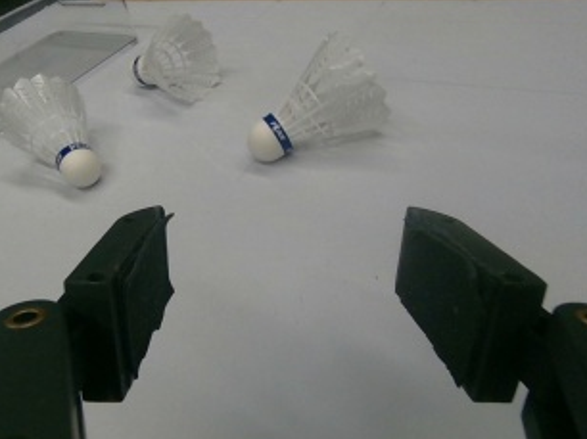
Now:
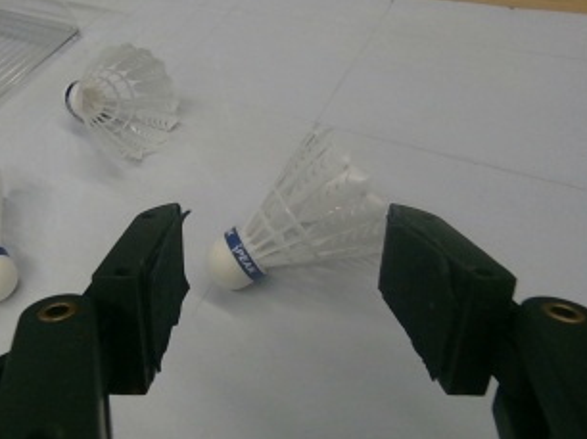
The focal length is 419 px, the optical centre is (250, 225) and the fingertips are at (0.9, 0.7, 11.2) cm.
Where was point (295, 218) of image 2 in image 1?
[320, 103]
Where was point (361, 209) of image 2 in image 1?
[369, 95]
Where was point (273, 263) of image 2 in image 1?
[302, 140]
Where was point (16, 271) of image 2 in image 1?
[98, 165]
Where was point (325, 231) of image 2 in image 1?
[343, 112]
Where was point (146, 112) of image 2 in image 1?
[195, 76]
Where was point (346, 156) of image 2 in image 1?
[360, 55]
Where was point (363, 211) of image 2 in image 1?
[371, 97]
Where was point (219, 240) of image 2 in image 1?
[259, 122]
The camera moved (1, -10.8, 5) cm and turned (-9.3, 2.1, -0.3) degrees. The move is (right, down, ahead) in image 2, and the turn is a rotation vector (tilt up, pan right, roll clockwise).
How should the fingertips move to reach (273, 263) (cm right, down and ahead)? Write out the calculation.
Same point in image 1: (302, 140)
Lens distortion: small
Corrected for the turn = (302, 140) rotated by (9.3, -2.1, 0.3) degrees = (289, 67)
Parallax in y = 67 − 263 = -196 px
Pixels from centre = 67 − 225 = -158 px
Depth = (focal length × move down − pixels from centre × move ahead) / parallax = (419 × (-10.8) − (-158) × 5) / (-196) = (-4525.2 − (-790)) / (-196) = -3735.2 / (-196) = 19.1 cm
Right of the camera = (x − centre x) × depth / focal length = (273 − 250) × 19.1 / 419 = 1.0 cm
Down from the camera = (y − centre y) × depth / focal length = (263 − 225) × 19.1 / 419 = 1.7 cm
From the fingertips = (right, down, depth) − fingertips = (1.0, 1.7, 19.1) − (0.9, 0.7, 11.2) = (0.1, 1.0, 7.9) cm
Between the fingers? no
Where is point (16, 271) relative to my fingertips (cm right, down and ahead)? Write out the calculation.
Same point in image 1: (98, 165)
Lens distortion: small
Corrected for the turn = (98, 165) rotated by (9.3, -2.1, 0.3) degrees = (75, 91)
Parallax in y = 91 − 271 = -180 px
Pixels from centre = 91 − 225 = -134 px
Depth = (focal length × move down − pixels from centre × move ahead) / parallax = (419 × (-10.8) − (-134) × 5) / (-180) = (-4525.2 − (-670)) / (-180) = -3855.2 / (-180) = 21.4 cm
Right of the camera ≈ -12.1 cm
Down from the camera ≈ 2.3 cm
From the fingertips = (right, down, depth) − fingertips = (-12.1, 2.3, 21.4) − (0.9, 0.7, 11.2) = (-13.0, 1.6, 10.2) cm
Between the fingers? no
